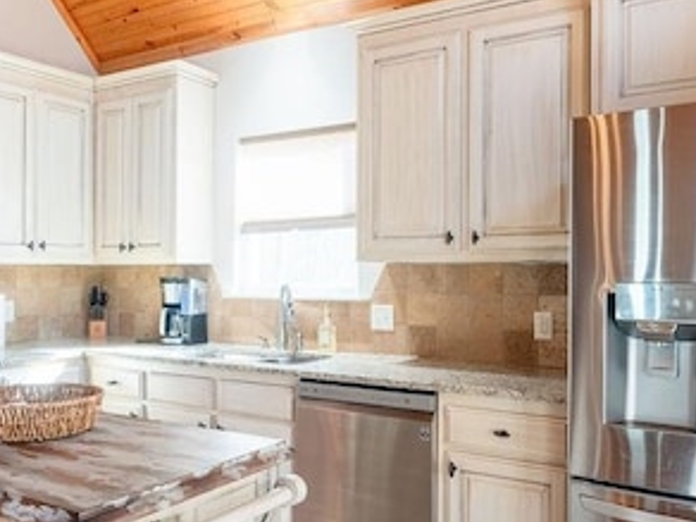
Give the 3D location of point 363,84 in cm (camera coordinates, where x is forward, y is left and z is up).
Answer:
(325, -6, 81)

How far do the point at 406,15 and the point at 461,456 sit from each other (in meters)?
1.88

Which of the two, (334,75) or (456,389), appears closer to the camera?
(456,389)

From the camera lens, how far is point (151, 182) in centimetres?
393

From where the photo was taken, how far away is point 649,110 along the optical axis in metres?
2.13

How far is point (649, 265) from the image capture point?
6.95 ft

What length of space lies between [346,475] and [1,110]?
8.50 ft

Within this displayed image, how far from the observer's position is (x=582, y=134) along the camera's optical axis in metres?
2.25

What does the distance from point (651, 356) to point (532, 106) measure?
3.84 ft

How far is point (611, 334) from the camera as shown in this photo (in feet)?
7.12

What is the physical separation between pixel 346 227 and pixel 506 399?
4.78ft

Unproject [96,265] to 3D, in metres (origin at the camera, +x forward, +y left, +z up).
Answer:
(4.42, 1.63, -0.03)

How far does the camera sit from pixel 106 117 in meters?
4.09

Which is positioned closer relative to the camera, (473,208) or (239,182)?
(473,208)

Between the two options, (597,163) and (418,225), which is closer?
(597,163)

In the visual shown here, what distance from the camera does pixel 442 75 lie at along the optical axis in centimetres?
305

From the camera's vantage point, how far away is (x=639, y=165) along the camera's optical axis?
84.3 inches

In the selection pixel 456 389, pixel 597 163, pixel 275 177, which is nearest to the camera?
pixel 597 163

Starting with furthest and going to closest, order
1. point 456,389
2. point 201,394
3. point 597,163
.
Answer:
point 201,394 > point 456,389 > point 597,163

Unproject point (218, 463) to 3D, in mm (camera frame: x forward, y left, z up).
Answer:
(1438, 274, -423)

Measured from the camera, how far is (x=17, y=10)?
13.2ft

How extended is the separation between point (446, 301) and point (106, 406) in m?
1.88

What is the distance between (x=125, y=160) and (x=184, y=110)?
473mm
